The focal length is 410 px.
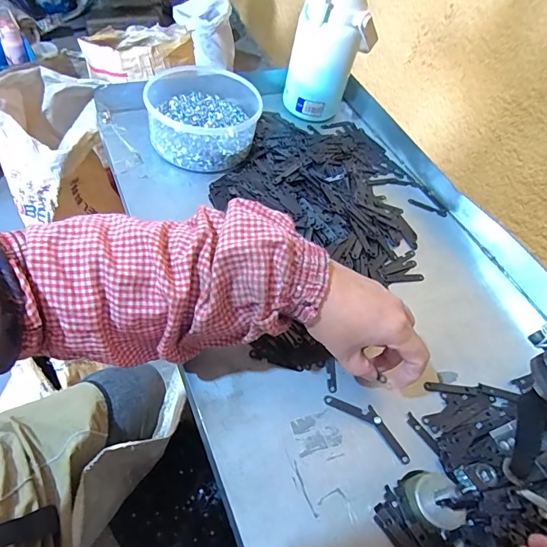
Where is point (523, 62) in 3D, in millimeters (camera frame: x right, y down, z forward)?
(680, -576, 1201)

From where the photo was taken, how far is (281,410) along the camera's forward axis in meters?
0.359

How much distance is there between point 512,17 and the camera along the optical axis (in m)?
1.194

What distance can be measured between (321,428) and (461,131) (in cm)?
133.6

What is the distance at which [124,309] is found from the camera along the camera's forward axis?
0.287 metres

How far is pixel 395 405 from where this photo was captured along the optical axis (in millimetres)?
386

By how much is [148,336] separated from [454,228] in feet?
1.377

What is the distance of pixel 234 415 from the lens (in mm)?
349

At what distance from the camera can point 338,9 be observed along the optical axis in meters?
0.540

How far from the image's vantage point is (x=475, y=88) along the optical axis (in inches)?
52.31

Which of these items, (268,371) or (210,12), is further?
(210,12)

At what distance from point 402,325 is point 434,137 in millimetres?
1377

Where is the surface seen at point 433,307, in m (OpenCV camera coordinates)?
(0.175, 0.038, 0.467)

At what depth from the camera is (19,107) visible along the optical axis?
1.040 meters

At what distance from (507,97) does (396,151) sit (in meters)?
0.861

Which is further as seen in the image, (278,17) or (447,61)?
(278,17)

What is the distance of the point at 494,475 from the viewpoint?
0.349 metres

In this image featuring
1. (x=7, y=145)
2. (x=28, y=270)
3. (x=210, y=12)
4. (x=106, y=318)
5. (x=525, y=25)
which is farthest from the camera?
(x=210, y=12)

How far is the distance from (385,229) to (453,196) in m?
0.127

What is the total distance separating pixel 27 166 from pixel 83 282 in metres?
0.880

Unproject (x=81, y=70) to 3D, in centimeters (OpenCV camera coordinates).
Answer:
(-72.9, -76.4, 152.2)

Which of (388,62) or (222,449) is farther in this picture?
(388,62)

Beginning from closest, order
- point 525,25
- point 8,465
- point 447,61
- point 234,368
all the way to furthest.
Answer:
point 234,368 < point 8,465 < point 525,25 < point 447,61
